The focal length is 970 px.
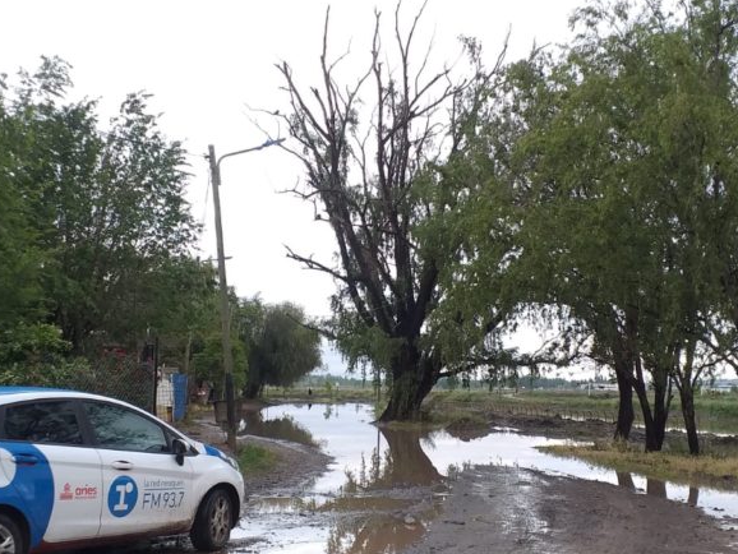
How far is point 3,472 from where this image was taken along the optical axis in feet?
24.3

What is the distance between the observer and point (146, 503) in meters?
8.83

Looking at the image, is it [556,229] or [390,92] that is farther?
[390,92]

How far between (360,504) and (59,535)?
6330 millimetres

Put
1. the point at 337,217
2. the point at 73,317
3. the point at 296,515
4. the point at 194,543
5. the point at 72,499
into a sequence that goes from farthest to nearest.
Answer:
the point at 337,217 > the point at 73,317 > the point at 296,515 > the point at 194,543 > the point at 72,499

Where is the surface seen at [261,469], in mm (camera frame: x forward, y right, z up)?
(17964, -2027, -3608)

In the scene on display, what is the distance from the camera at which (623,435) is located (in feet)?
92.3

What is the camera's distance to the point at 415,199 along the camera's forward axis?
1438 inches

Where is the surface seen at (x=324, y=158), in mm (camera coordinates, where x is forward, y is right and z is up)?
(39687, -1814, 4825)

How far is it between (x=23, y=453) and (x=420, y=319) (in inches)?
1268

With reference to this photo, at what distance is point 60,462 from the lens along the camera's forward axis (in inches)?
312

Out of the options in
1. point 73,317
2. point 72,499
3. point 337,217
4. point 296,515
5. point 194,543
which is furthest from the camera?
point 337,217

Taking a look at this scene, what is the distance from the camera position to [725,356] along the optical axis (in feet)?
68.2

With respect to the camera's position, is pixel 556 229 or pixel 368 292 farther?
pixel 368 292

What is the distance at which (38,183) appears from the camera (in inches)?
729

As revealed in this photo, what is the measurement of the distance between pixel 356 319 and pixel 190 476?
30.9 m

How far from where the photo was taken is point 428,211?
3602 centimetres

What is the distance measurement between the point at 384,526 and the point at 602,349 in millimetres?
15352

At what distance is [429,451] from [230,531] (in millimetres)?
15898

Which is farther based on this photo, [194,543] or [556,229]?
[556,229]

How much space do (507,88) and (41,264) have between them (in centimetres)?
1589

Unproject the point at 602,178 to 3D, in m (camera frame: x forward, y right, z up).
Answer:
(21.02, 5.03, 2.13)

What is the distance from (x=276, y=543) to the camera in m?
10.3
